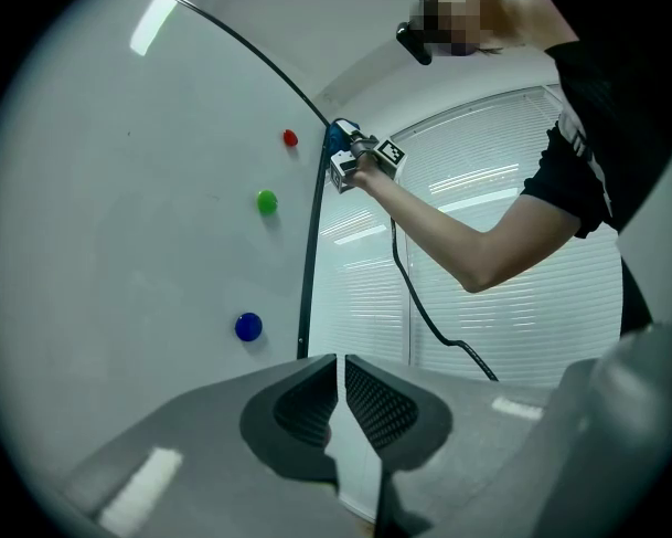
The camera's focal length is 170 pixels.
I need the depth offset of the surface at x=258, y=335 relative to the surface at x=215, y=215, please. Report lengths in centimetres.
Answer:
2.5 centimetres.
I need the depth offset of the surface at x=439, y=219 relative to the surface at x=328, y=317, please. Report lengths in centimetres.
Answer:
-75.9 centimetres.
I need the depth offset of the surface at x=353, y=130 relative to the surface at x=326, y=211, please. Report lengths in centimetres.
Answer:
-95.5 centimetres.
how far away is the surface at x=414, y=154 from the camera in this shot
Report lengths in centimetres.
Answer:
82.3 centimetres.
